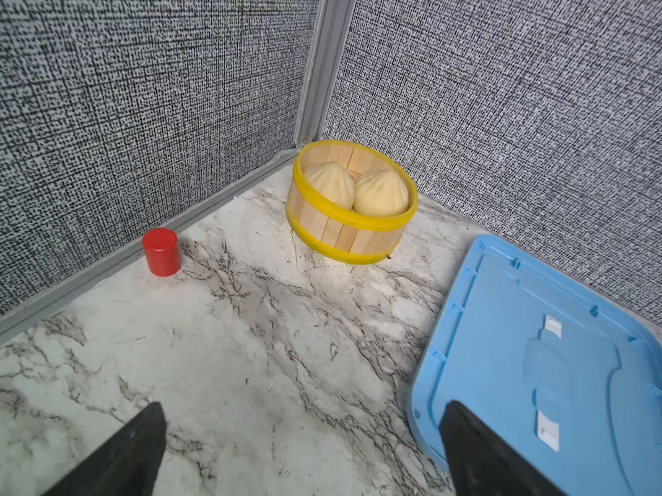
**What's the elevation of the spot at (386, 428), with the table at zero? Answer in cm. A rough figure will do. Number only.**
0

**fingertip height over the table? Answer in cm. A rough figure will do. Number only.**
14

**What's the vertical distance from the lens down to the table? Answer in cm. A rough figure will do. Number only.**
24

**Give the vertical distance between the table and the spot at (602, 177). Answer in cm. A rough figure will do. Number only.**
11

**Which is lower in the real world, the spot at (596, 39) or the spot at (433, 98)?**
spot at (433, 98)

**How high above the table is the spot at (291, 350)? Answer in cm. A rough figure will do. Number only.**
0

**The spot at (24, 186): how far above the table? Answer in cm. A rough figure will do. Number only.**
6

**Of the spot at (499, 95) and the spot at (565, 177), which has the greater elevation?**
spot at (499, 95)

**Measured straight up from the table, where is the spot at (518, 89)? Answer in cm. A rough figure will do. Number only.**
16

